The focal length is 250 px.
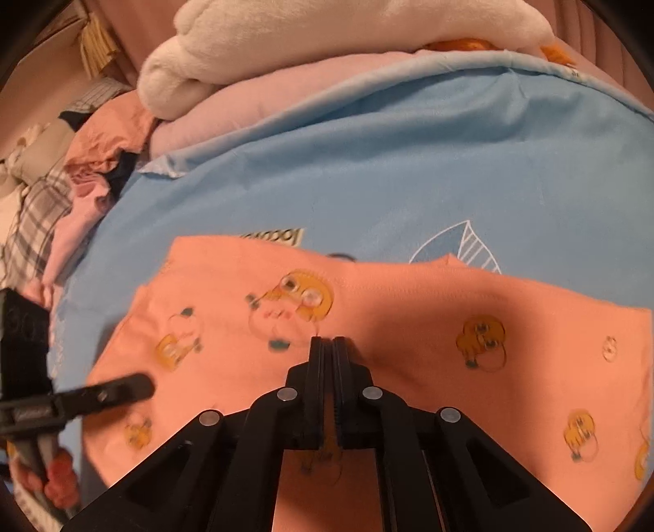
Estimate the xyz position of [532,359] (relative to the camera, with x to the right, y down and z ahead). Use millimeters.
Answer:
(102, 39, 90)

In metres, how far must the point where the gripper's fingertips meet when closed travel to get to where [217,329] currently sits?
0.066

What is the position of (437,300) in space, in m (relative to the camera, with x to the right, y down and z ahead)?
(0.052, 0.009, 0.111)

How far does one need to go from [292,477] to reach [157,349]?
12.2 cm

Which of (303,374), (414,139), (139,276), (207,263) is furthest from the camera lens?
(139,276)

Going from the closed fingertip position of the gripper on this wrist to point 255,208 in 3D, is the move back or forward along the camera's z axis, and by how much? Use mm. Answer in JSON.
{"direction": "forward", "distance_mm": 44}

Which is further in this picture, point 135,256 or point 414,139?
point 135,256

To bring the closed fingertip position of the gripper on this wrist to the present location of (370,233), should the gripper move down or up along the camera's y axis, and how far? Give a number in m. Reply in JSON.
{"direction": "up", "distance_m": 0.063}

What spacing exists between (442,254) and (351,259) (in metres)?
0.049

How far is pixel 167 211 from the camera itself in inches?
8.57

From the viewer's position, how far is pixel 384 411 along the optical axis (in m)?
0.069

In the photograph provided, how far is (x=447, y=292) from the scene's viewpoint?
11.2 cm

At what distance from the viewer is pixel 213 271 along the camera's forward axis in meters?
0.156

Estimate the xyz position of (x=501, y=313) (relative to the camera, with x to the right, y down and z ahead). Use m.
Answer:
(0.086, 0.016, 0.103)

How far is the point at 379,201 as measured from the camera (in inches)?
5.77

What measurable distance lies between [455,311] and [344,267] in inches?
2.43

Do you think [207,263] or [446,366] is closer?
[446,366]

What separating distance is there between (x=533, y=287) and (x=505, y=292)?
0.067 ft

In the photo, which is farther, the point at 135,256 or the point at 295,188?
the point at 135,256

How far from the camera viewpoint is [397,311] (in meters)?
0.114

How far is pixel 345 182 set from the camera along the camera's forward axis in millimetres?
155

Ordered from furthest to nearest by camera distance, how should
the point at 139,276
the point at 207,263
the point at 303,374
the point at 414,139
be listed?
1. the point at 139,276
2. the point at 207,263
3. the point at 414,139
4. the point at 303,374

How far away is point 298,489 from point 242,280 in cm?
11.8

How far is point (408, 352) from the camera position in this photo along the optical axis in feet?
0.356

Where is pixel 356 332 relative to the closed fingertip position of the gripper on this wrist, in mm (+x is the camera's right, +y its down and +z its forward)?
(12, -12, -14)

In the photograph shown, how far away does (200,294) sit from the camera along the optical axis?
0.490 ft

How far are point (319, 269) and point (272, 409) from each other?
0.083 m
